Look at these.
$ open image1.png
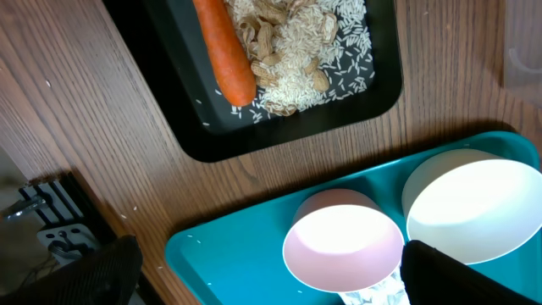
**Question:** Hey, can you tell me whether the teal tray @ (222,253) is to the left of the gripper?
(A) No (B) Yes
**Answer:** B

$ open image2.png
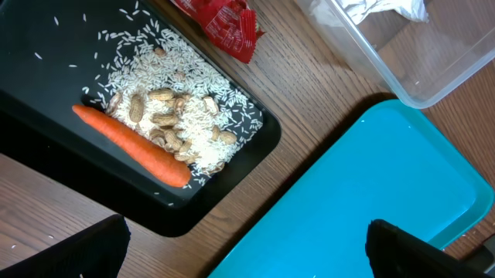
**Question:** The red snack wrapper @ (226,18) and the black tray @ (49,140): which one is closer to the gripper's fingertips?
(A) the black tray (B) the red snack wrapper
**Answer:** B

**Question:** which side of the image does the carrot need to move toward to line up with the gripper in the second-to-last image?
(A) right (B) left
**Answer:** A

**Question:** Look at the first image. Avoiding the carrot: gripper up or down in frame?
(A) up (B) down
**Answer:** B

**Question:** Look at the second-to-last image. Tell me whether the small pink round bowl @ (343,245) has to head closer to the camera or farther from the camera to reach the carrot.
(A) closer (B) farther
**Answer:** A

